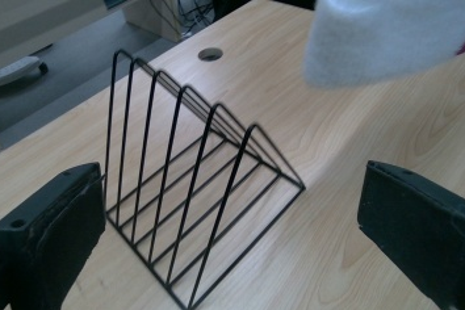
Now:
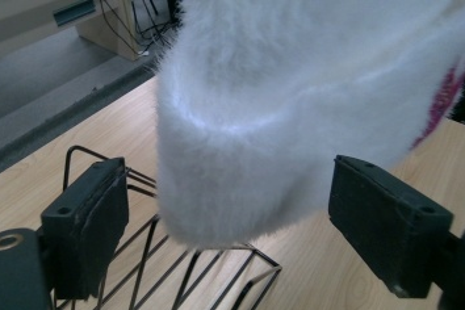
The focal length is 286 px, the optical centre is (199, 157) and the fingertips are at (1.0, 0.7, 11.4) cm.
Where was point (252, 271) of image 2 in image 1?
[277, 190]
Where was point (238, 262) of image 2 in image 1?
[263, 183]
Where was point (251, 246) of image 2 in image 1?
[277, 169]
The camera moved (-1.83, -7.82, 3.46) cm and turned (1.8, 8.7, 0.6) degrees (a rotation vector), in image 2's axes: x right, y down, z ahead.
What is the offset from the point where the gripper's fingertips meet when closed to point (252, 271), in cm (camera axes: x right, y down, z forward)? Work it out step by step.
In image 1: (277, 190)
Lens distortion: small
Corrected for the turn = (277, 190) rotated by (-1.8, -8.7, -0.6) degrees = (232, 197)
Parallax in y = 197 - 271 = -74 px
Pixels from centre = 197 - 157 = 40 px
Depth = (focal length * move down - pixels from centre * move ahead) / parallax = (286 * (-7.82) - 40 * 3.46) / (-74) = (-2236.52 - 138.4) / (-74) = -2374.92 / (-74) = 32.1 cm
Right of the camera = (x - centre x) * depth / focal length = (252 - 199) * 32.1 / 286 = 5.9 cm
Down from the camera = (y - centre y) * depth / focal length = (271 - 157) * 32.1 / 286 = 12.8 cm
From the fingertips = (right, down, depth) - fingertips = (5.9, 12.8, 32.1) - (1.0, 0.7, 11.4) = (4.9, 12.1, 20.7) cm
Between the fingers? no
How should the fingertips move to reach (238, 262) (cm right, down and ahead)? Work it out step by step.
In image 1: (263, 183)
Lens distortion: small
Corrected for the turn = (263, 183) rotated by (-1.8, -8.7, -0.6) degrees = (219, 191)
Parallax in y = 191 - 262 = -71 px
Pixels from centre = 191 - 157 = 34 px
Depth = (focal length * move down - pixels from centre * move ahead) / parallax = (286 * (-7.82) - 34 * 3.46) / (-71) = (-2236.52 - 117.64) / (-71) = -2354.16 / (-71) = 33.2 cm
Right of the camera = (x - centre x) * depth / focal length = (238 - 199) * 33.2 / 286 = 4.5 cm
Down from the camera = (y - centre y) * depth / focal length = (262 - 157) * 33.2 / 286 = 12.2 cm
From the fingertips = (right, down, depth) - fingertips = (4.5, 12.2, 33.2) - (1.0, 0.7, 11.4) = (3.5, 11.5, 21.8) cm
Between the fingers? no
